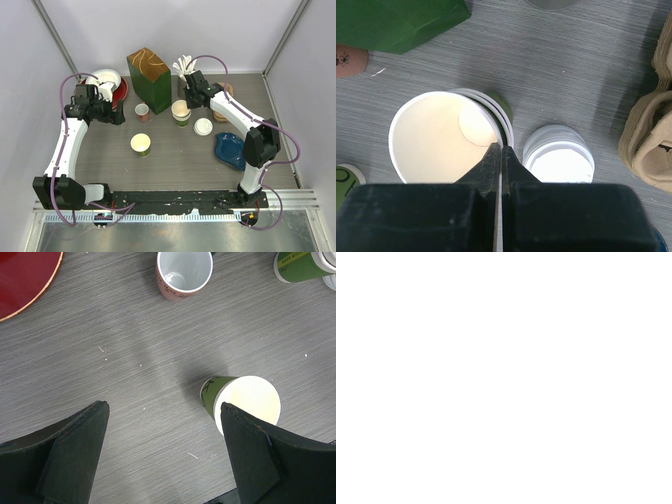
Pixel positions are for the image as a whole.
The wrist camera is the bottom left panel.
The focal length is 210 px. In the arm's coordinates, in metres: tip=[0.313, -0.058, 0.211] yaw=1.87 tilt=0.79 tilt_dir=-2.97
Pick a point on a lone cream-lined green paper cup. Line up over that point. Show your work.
Lone cream-lined green paper cup: at (247, 404)
Where the gripper would land: (149, 379)
Error right in the picture ≈ 0.112 m
Error up in the picture ≈ -0.022 m
Picture right, in the arm's axes = (cos(yaw), sin(yaw)) = (cos(1.87), sin(1.87)) = (-0.295, 0.956)
Picture up, in the arm's axes = (-sin(yaw), cos(yaw)) = (-0.956, -0.295)
Move = error right × picture right + error up × picture up = 0.112 × (-0.295, 0.956) + (-0.022) × (-0.956, -0.295) = (-0.012, 0.114) m
New position = tip + move = (0.313, -0.058) + (-0.012, 0.114) = (0.301, 0.056) m
Length of the move = √((-0.012)² + 0.114²) = 0.115 m
Lined up before moving (within 0.02 m)? 0.115 ≥ 0.02, so no
